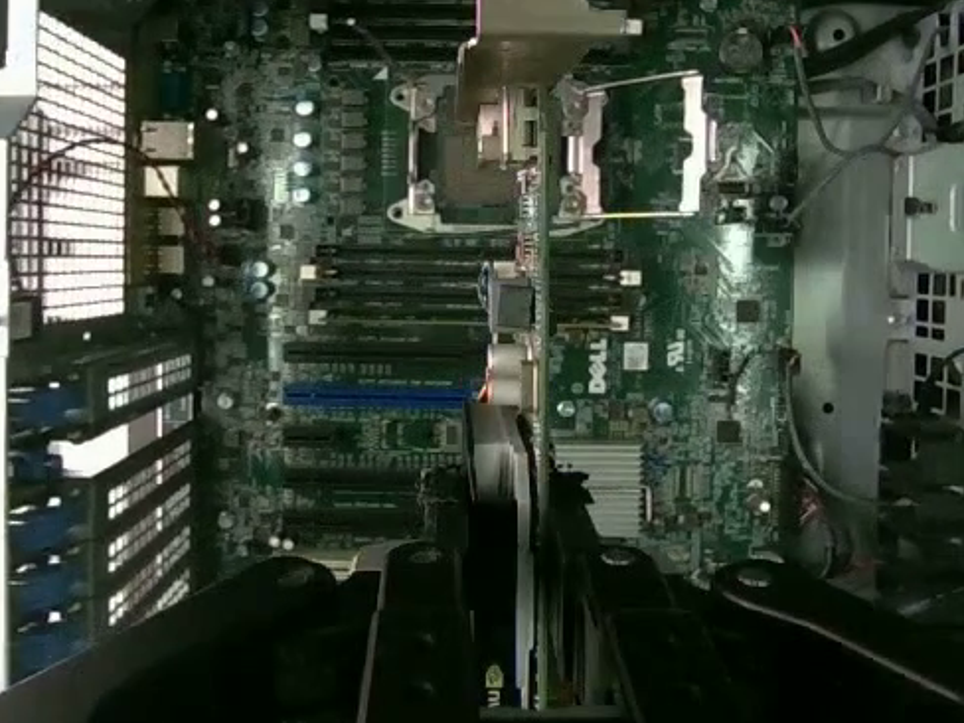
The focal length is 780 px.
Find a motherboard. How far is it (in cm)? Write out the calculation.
Location: (346, 212)
Endpoints: (155, 256), (791, 262)
Span in the image = √((791 − 155)² + (262 − 256)²) = 636 px
Actual span ≈ 29.9 cm
Depth = focal length × actual span / span in the image = 780 × 29.9 / 636 = 36.7 cm
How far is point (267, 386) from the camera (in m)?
0.376
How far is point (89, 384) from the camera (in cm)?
27.0
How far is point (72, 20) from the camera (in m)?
0.284
